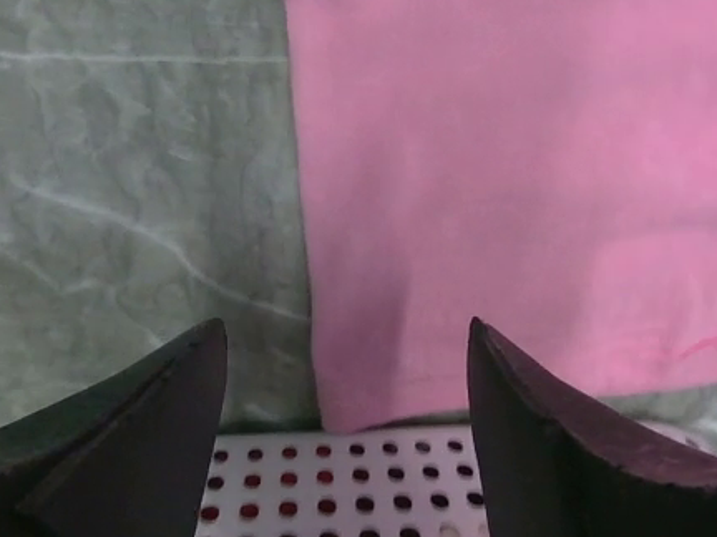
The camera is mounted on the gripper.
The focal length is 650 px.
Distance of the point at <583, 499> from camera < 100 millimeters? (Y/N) Y
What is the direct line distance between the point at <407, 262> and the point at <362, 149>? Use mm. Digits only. 40
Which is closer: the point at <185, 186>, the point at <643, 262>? point at <185, 186>
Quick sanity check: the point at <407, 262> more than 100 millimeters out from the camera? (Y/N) Y
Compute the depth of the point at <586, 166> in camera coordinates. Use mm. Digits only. 177
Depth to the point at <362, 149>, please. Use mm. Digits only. 169
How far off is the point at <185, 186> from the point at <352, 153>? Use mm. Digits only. 45
